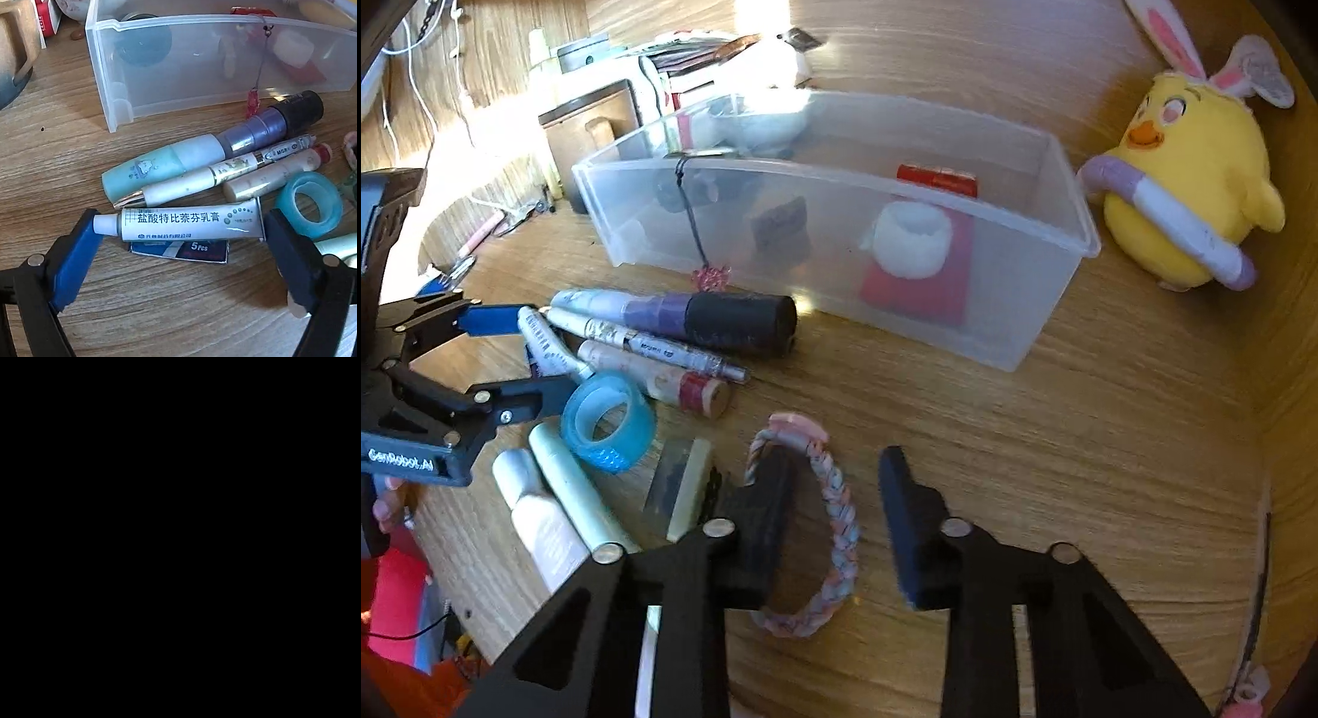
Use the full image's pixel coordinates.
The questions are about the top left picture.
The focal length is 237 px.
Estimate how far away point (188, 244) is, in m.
0.108
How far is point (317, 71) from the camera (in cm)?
17.2
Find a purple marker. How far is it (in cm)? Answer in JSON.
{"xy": [261, 131], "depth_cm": 14.0}
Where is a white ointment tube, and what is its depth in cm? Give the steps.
Pixel: (184, 220)
Edges: (178, 207), (178, 241)
Span in the image = 241 - 207 = 34 px
Actual span: about 1.5 cm
Depth = focal length * actual span / span in the image = 237 * 1.5 / 34 = 10.5 cm
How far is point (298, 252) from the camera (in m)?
0.074
